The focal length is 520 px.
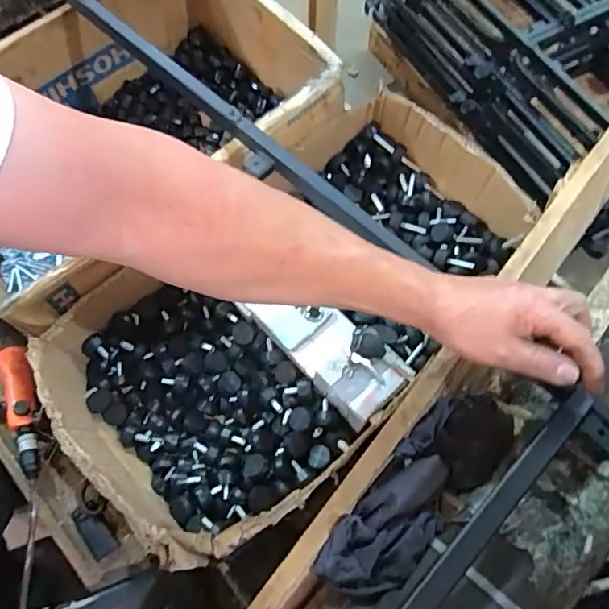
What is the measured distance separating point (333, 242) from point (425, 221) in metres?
0.387

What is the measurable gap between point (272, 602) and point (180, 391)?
11.19 inches

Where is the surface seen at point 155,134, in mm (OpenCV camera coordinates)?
(-101, -115, 352)

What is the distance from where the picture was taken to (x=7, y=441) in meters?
0.695

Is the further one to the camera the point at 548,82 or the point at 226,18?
the point at 548,82

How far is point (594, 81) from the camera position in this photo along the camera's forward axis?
1561mm

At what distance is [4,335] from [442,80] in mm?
1355

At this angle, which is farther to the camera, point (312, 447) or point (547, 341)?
point (312, 447)

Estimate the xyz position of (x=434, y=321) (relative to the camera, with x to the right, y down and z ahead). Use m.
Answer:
(0.107, 0.014, 0.426)

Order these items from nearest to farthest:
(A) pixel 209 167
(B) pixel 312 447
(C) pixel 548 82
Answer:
(A) pixel 209 167 < (B) pixel 312 447 < (C) pixel 548 82

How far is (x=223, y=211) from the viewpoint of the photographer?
0.354 metres

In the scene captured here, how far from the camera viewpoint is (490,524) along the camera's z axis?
446 mm

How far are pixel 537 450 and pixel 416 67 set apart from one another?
58.90 inches

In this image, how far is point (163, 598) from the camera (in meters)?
0.601

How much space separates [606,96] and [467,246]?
1278 millimetres

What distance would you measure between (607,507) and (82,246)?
18.84 inches

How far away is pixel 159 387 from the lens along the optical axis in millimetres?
657

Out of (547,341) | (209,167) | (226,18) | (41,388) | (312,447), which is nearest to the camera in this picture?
(209,167)

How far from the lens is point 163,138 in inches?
13.89

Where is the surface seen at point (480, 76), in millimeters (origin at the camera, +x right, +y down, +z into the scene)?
(448, -579, 1325)

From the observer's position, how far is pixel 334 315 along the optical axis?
65.4 cm

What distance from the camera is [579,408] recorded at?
1.493 feet

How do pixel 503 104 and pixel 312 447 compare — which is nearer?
pixel 312 447
